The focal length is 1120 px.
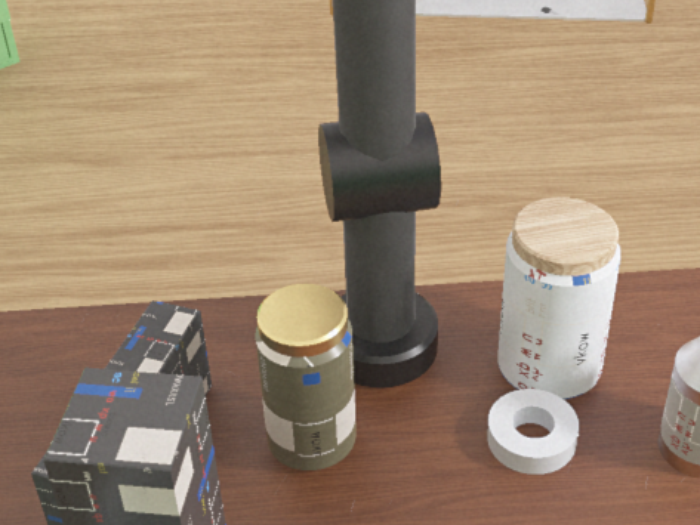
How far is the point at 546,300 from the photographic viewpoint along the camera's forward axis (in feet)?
2.658

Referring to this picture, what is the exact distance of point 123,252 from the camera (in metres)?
2.011

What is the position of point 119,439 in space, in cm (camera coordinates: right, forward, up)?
(-12.2, 60.7, -9.4)

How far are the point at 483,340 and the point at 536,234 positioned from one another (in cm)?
15.3

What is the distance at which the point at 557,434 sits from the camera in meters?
0.832

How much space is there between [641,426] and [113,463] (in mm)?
437

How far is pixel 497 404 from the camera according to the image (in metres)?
0.856

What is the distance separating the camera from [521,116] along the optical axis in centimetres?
230.8

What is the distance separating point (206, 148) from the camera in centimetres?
224.7

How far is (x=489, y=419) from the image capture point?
84.5cm

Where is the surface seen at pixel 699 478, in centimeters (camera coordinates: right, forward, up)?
(25.7, 81.9, -15.9)

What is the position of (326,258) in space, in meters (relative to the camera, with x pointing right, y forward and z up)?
(-0.041, 1.982, 0.008)

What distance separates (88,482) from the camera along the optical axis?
0.606 meters

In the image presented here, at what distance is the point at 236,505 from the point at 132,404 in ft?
0.715

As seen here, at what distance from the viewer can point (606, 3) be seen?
265.6cm

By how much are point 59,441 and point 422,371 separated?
36.2cm
